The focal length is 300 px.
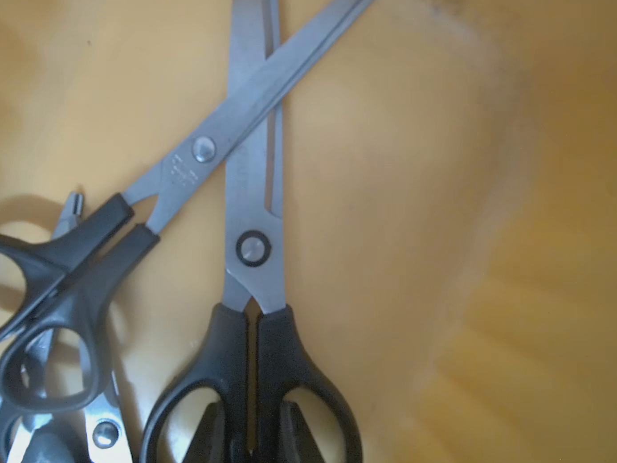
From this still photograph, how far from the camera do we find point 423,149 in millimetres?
106

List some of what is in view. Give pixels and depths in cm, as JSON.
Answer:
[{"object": "slim black-handled steel scissors", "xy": [187, 164], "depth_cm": 9.0}, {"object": "larger black-handled steel scissors", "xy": [252, 239], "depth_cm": 9.4}]

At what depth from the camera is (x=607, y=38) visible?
114 mm

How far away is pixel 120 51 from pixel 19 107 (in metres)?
0.036

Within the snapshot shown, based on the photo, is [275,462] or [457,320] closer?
[275,462]

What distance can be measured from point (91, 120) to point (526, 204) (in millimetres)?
144

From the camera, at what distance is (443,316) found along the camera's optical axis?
112mm

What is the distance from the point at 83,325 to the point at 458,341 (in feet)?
0.408

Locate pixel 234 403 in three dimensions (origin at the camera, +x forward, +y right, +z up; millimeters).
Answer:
(86, -23, -49)

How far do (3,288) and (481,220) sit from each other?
15.9 cm

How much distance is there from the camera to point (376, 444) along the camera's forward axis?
0.359ft

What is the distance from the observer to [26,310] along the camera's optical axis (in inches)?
2.94

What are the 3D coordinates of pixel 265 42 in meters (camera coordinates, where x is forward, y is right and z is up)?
(0.094, -0.014, 0.054)

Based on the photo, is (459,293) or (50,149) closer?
(50,149)

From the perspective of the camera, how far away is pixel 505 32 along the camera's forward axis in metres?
0.109

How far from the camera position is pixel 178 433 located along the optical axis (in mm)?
92

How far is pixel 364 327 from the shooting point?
106mm
